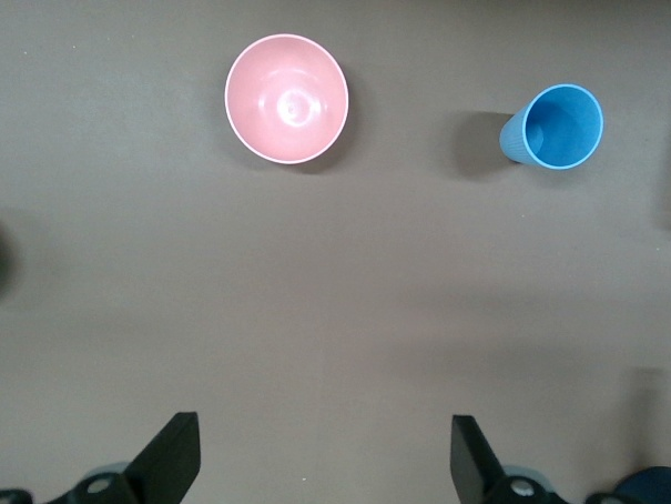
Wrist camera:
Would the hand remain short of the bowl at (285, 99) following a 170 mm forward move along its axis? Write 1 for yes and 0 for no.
1

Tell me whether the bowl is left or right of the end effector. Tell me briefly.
Looks like left.

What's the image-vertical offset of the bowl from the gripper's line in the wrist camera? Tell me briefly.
You need 218 mm up.

